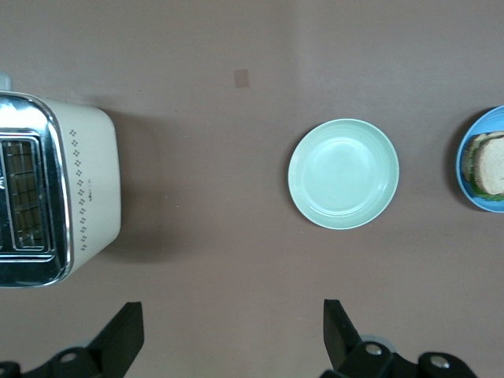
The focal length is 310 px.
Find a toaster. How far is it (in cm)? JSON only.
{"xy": [47, 189], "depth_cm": 37.2}
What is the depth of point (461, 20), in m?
0.521
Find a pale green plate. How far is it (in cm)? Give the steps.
Pixel: (344, 174)
Opposite edges: (287, 174), (398, 174)
Apparent size = 398 - 287 = 111 px
True size: about 20.1 cm
Distance from the camera = focal length * true size / apparent size = 310 * 20.1 / 111 = 56.1 cm
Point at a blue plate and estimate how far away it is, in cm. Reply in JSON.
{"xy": [482, 124], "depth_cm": 54.6}
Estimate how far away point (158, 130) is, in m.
0.541
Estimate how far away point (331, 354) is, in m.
0.135
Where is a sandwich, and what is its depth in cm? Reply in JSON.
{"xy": [490, 164], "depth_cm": 53.4}
